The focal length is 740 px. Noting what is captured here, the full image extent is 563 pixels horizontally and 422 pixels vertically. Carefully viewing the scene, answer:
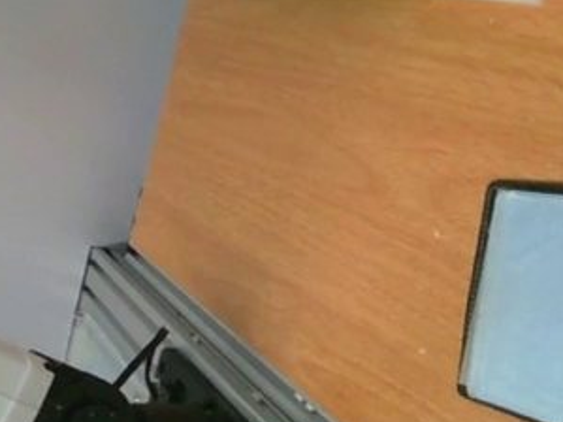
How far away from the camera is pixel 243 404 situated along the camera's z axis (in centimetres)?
50.8

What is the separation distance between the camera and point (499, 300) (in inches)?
13.46

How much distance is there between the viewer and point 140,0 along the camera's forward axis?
0.718 metres

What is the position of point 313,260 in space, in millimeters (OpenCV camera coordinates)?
(19, 31, 475)

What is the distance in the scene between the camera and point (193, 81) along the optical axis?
0.642m

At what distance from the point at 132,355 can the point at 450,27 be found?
1.348ft

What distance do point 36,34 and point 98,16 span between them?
0.063 m

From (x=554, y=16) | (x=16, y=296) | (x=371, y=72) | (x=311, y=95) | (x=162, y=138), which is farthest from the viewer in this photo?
(x=16, y=296)

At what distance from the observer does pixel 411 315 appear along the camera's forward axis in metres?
0.401

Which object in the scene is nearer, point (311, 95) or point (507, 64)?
point (507, 64)

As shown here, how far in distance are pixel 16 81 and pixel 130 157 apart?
14.2cm

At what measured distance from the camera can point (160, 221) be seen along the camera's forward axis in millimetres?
659

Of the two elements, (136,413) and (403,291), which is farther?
(136,413)

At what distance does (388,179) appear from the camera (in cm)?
42.7

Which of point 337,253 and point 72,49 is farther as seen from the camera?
point 72,49

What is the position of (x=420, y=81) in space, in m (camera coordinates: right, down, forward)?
(0.076, -0.071, 0.416)

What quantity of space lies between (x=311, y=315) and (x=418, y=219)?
104 mm

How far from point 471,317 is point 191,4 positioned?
1.378 feet

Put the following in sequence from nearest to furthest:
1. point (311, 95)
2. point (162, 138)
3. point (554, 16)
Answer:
point (554, 16), point (311, 95), point (162, 138)

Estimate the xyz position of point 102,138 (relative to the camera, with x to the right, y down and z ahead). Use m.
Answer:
(-0.183, -0.074, 0.742)

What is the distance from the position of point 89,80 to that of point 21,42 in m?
0.075

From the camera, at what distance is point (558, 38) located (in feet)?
1.141

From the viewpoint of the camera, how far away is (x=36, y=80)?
0.689 meters
